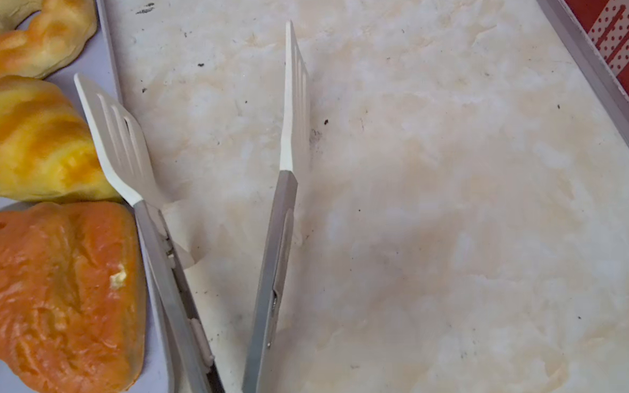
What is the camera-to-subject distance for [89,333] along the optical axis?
0.658 ft

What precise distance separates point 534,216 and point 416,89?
0.375 ft

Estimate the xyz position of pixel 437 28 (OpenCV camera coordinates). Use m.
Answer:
(0.096, -0.119, 0.280)

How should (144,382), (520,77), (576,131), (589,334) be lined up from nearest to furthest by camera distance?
(589,334) < (144,382) < (576,131) < (520,77)

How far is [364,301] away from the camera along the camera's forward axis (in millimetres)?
209

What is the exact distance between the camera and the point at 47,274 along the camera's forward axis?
0.666 feet

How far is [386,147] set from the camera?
0.246 meters

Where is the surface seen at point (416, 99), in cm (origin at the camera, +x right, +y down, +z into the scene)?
(7.4, -6.4, 25.8)

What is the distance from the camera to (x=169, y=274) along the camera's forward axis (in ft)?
0.642

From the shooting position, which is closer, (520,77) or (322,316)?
(322,316)

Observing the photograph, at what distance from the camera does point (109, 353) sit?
0.196m

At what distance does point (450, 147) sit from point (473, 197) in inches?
1.45

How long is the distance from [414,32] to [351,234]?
0.159 m

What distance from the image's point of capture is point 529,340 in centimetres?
18.8

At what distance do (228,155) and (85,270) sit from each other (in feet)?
0.357

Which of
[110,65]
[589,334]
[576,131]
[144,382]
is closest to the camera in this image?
[589,334]

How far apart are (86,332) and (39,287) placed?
3.2cm

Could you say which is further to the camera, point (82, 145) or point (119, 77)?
point (119, 77)

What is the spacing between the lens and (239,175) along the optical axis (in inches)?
10.01

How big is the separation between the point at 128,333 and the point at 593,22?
41.8 cm

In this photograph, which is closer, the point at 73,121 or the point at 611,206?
the point at 611,206

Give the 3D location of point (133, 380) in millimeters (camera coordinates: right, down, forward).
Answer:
(-100, 97, 201)

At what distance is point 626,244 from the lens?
0.200 m
